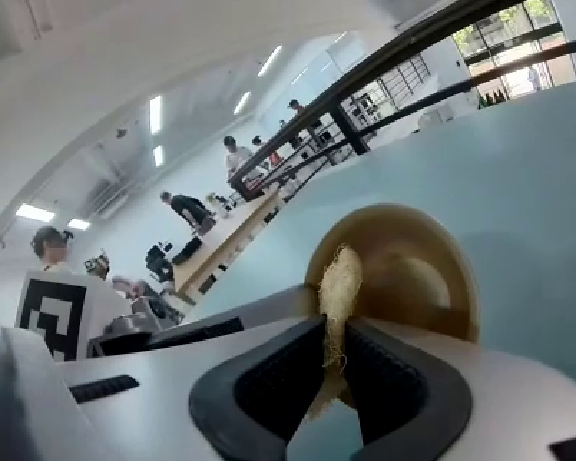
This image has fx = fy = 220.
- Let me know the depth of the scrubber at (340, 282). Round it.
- Looks like 11 centimetres.
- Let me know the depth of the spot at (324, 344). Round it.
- Looks like 10 centimetres.
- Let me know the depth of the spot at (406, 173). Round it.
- Looks like 37 centimetres.
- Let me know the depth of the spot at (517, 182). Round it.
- Looks like 16 centimetres.
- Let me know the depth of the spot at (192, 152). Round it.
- Looks like 582 centimetres.
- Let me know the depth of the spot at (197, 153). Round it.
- Looks like 586 centimetres.
